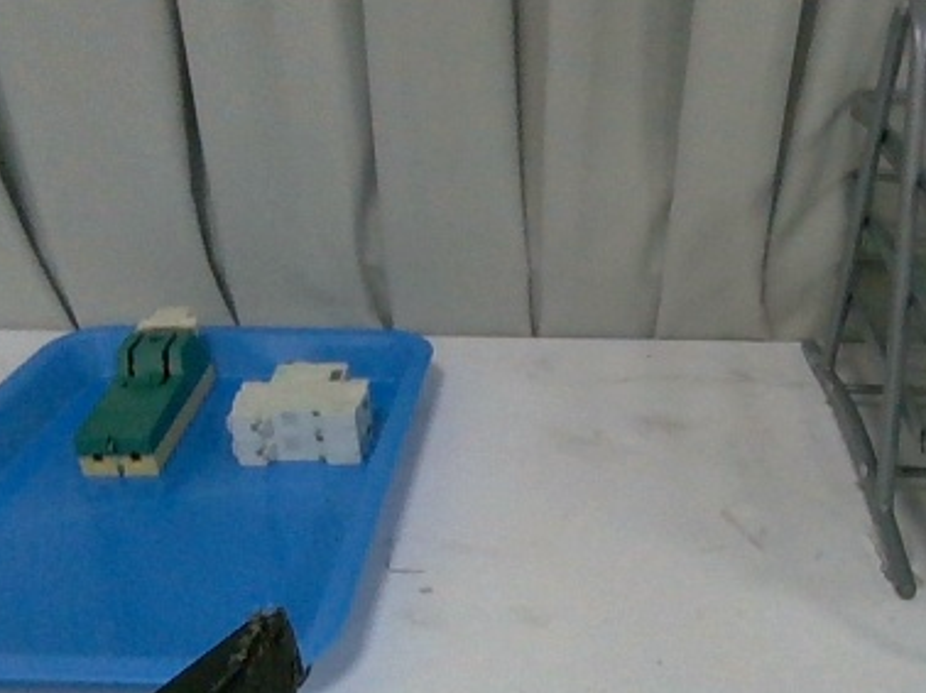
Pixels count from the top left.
Question: If the white block at column 300, row 419 were picked up and set down at the green-topped block at column 143, row 400, which way would it have moved across the image: left or right?
Answer: left

Question: Is the green-topped block at column 143, row 400 narrow enough to grasp if the fingers open to 20 mm? Yes or no?
Answer: no

